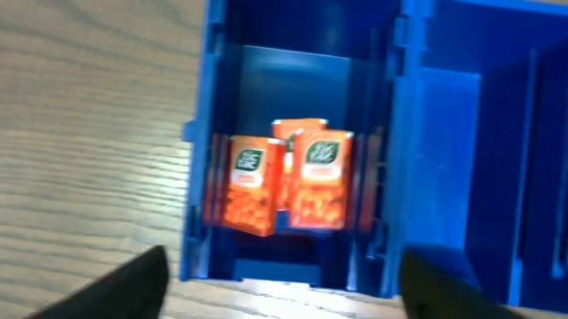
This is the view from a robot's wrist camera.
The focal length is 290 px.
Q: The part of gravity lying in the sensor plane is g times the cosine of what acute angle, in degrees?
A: 86
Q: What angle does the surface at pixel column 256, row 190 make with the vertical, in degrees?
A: 79
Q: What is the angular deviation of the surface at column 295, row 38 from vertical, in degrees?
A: 5
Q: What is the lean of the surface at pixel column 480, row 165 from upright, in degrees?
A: 2
